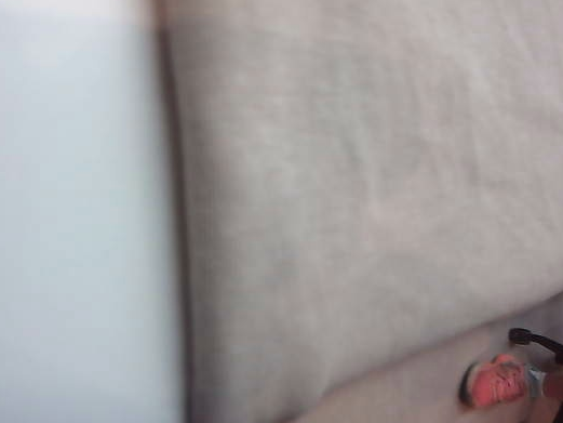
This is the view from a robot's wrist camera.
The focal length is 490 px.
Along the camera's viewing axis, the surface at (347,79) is 3.5 inches out.
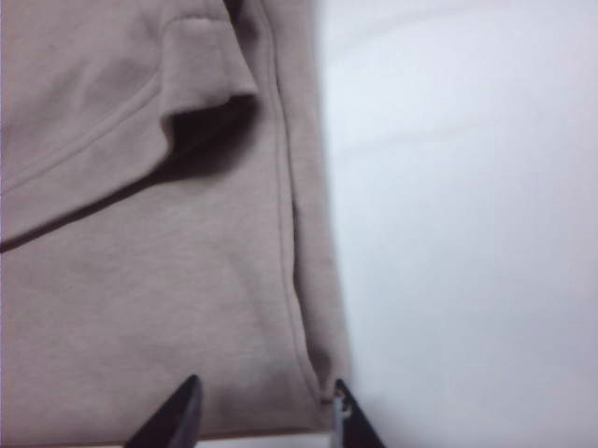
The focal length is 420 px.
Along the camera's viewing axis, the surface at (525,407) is 3.9 inches out.
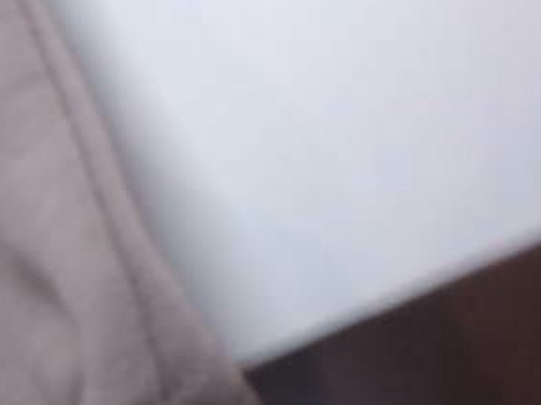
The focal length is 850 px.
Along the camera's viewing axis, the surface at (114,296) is 3.6 inches out.
